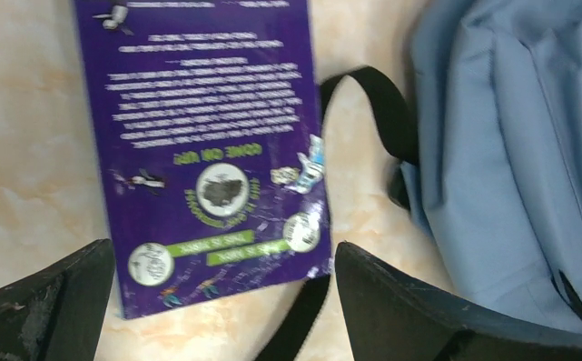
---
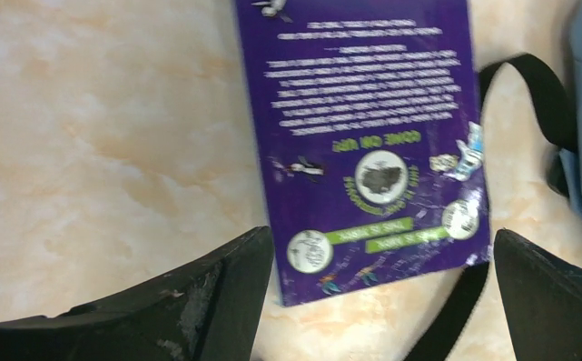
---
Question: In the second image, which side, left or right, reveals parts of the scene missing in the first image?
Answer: Left

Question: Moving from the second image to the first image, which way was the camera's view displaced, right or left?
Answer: Right

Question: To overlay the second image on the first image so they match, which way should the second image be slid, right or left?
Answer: Left

